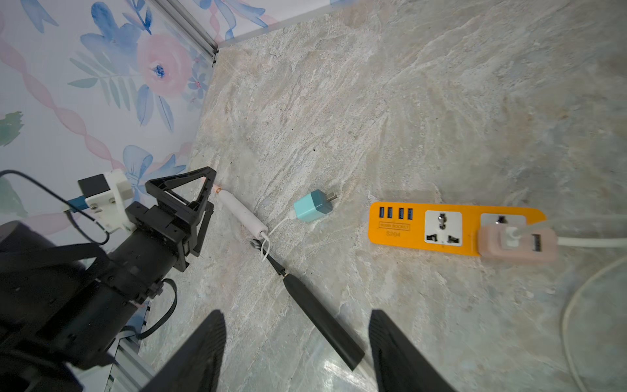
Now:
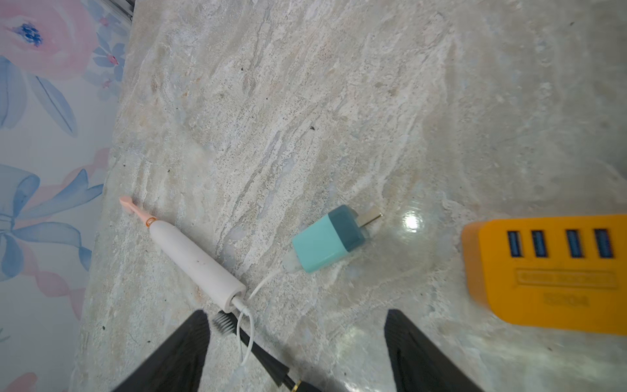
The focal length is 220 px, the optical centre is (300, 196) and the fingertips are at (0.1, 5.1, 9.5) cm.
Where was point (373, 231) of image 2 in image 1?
[335, 206]
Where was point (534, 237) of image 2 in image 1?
[388, 210]
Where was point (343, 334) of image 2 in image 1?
[313, 255]
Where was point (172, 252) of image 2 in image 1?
[231, 206]
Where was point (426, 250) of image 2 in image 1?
[356, 217]
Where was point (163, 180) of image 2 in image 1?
[226, 168]
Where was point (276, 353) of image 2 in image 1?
[279, 262]
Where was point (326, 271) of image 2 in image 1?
[310, 224]
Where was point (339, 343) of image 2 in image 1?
[310, 259]
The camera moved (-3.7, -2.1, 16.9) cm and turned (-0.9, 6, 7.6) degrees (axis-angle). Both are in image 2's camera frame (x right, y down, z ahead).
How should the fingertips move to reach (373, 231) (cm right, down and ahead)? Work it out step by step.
In image 1: (335, 206)
Lens distortion: small
Without the rotation = (335, 206) rotated by (0.9, -6, -7.6) degrees = (313, 199)
Shift in x = 313 − 373 = -60 px
Pixels from centre = 313 − 300 = 13 px
Depth = (focal length × move right − pixels from centre × move ahead) ÷ shift = (220 × (-3.7) − 13 × 16.9) ÷ (-60) = (-814 − 219.7) ÷ (-60) = -1033.7 ÷ (-60) = 17.2 cm
Right of the camera = (x − centre x) × depth ÷ focal length = (373 − 300) × 17.2 ÷ 220 = 5.7 cm
Down from the camera = (y − centre y) × depth ÷ focal length = (231 − 196) × 17.2 ÷ 220 = 2.7 cm
From the fingertips = (right, down, depth) − fingertips = (5.7, 2.7, 17.2) − (0.1, 5.1, 9.5) = (5.6, -2.4, 7.7) cm
Between the fingers? no
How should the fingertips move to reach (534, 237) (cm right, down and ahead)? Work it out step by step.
In image 1: (388, 210)
Lens distortion: small
Without the rotation = (388, 210) rotated by (0.9, -6, -7.6) degrees = (363, 196)
Shift in x = 363 − 534 = -171 px
Pixels from centre = 363 − 300 = 63 px
Depth = (focal length × move right − pixels from centre × move ahead) ÷ shift = (220 × (-3.7) − 63 × 16.9) ÷ (-171) = (-814 − 1064.7) ÷ (-171) = -1878.7 ÷ (-171) = 11.0 cm
Right of the camera ≈ 11.8 cm
Down from the camera ≈ 1.9 cm
From the fingertips = (right, down, depth) − fingertips = (11.8, 1.9, 11.0) − (0.1, 5.1, 9.5) = (11.7, -3.2, 1.5) cm
Between the fingers? no
